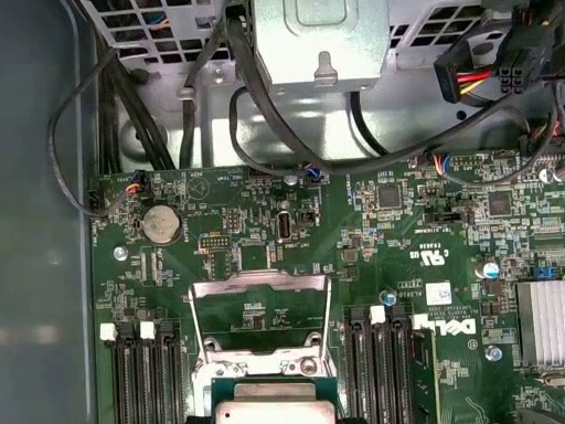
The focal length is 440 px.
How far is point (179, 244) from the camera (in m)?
0.24
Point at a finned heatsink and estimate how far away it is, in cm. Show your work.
Pixel: (555, 325)
Edge pixels: (555, 281), (559, 365)
Span in the image = √((559 − 555)² + (365 − 281)²) = 84 px
Physical span ≈ 4.2 cm
Depth = focal length × physical span ÷ span in the image = 440 × 4.2 ÷ 84 = 22.0 cm
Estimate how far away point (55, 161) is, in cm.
20.1
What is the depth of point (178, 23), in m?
0.21
